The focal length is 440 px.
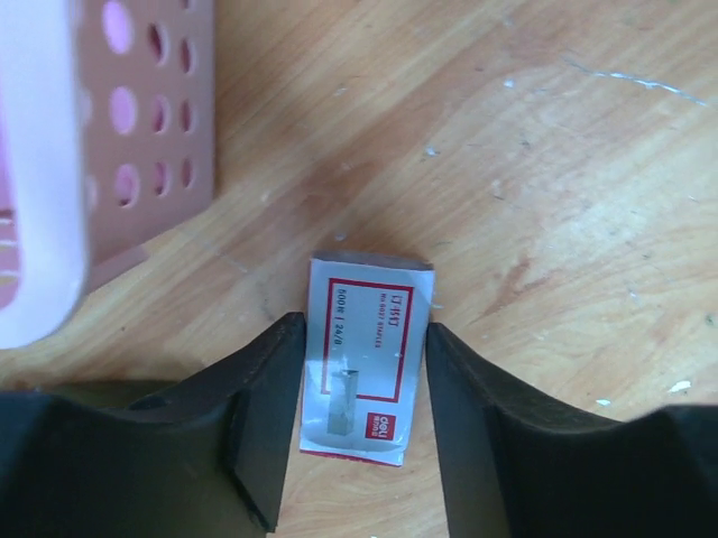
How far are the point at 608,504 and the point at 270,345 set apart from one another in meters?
0.08

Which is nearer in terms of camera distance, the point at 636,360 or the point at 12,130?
the point at 12,130

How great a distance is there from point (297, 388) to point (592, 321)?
101mm

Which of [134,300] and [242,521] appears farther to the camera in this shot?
[134,300]

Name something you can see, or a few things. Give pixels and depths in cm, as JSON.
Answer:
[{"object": "pink basket", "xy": [135, 123], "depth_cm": 9.0}, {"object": "wooden worktop", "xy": [561, 168], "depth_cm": 13.4}]

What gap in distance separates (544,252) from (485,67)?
0.06 metres

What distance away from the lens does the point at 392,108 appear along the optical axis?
0.13m

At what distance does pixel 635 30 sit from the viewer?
0.397 ft

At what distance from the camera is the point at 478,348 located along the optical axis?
0.15 metres

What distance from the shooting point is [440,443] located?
0.12 metres

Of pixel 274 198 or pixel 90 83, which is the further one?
pixel 274 198

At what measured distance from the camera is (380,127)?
135 millimetres

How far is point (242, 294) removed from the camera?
156 millimetres

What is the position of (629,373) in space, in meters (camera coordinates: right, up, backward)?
(0.093, -0.035, -0.152)

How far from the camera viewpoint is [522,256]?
14.3 cm

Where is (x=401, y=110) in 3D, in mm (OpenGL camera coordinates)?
(11, 49, -133)

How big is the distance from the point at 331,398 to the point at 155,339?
0.07m

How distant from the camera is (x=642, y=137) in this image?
0.424 feet
